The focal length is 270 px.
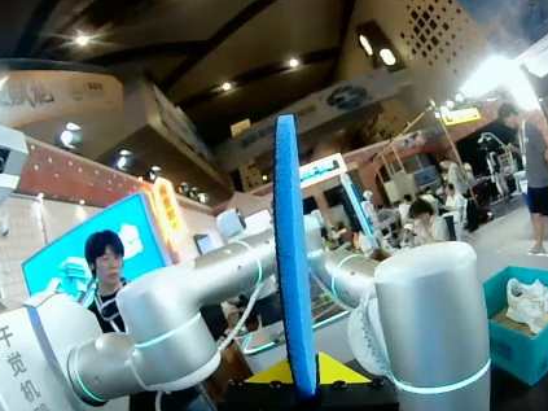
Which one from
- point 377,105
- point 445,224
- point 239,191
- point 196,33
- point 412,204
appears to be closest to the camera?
point 445,224

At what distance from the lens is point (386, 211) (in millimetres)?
6197

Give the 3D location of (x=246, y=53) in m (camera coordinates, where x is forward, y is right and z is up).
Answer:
(5.297, -0.678, 3.334)

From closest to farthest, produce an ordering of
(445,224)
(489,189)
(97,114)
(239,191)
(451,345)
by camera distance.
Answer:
(451,345) → (445,224) → (97,114) → (489,189) → (239,191)

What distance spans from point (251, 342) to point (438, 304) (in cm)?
157.1

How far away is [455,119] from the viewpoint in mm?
5135

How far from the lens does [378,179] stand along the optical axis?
6462 millimetres

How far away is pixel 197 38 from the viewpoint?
4.42 meters

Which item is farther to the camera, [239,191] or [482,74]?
[239,191]

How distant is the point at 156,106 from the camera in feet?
15.78

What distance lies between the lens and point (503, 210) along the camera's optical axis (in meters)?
4.17

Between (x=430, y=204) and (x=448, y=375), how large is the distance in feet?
9.16

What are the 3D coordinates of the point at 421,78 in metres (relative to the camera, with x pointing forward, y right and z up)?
(5.404, 3.370, 3.257)

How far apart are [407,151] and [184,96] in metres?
5.44

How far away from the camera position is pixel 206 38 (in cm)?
451.4

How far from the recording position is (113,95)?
4108 mm

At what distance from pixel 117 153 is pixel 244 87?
3.40 metres

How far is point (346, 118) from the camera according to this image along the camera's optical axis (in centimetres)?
651.0

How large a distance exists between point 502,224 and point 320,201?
4.12m

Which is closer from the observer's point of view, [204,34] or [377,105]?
[204,34]

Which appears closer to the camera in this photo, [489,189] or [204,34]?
[204,34]

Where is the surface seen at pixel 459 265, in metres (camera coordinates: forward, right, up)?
(0.167, 0.138, -0.040)

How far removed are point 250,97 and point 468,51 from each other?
5.14 m
